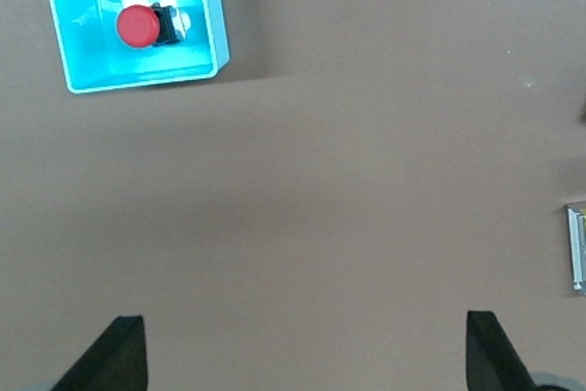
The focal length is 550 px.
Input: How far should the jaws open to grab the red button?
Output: 1.5 inches
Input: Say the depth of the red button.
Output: 19.1 inches
